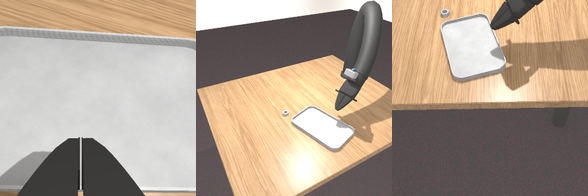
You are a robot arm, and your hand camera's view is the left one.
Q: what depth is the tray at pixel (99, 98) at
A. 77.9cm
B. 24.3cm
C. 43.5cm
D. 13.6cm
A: B. 24.3cm
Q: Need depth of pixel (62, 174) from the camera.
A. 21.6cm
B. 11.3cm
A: B. 11.3cm
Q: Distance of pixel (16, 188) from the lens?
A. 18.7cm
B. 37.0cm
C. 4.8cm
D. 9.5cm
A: A. 18.7cm
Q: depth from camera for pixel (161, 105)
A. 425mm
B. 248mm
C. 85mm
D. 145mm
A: B. 248mm
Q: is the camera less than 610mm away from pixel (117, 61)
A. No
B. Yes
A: B. Yes
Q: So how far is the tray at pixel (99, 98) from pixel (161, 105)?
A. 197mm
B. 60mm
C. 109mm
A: B. 60mm
